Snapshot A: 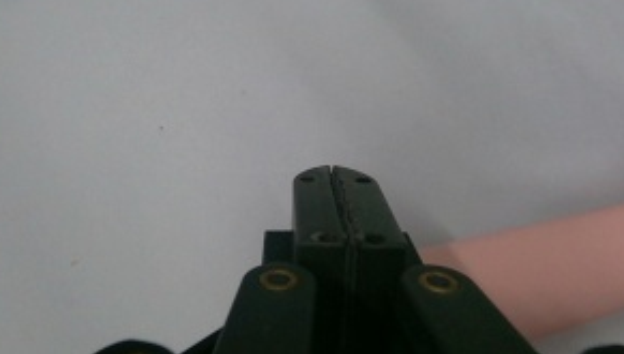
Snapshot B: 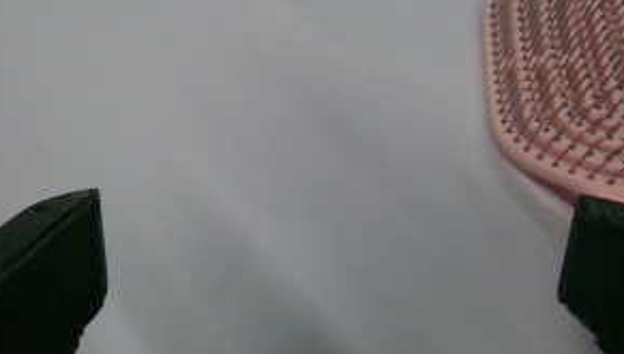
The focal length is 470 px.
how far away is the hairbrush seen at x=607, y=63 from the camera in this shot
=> 17 centimeters.
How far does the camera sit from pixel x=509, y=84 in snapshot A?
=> 14 centimeters.
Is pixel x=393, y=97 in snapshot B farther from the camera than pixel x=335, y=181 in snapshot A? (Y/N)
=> Y.
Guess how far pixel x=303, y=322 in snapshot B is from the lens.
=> 14 centimeters.
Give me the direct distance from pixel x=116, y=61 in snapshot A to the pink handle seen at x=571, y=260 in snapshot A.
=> 15 centimeters.
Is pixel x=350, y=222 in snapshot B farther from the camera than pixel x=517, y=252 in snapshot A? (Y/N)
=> Y.
